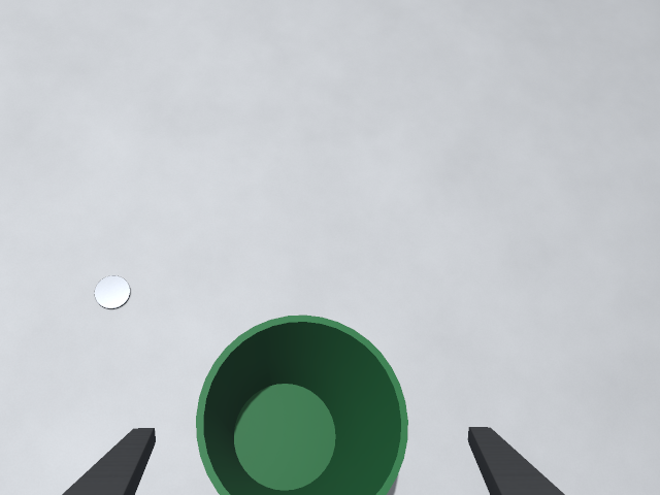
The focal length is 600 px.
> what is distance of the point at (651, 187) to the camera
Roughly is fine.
approximately 43 centimeters
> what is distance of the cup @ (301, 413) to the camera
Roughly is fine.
approximately 33 centimeters
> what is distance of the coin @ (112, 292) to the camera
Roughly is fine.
approximately 34 centimeters
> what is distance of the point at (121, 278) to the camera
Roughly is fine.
approximately 34 centimeters
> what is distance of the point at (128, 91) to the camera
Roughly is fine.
approximately 39 centimeters
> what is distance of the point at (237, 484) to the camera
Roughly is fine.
approximately 26 centimeters
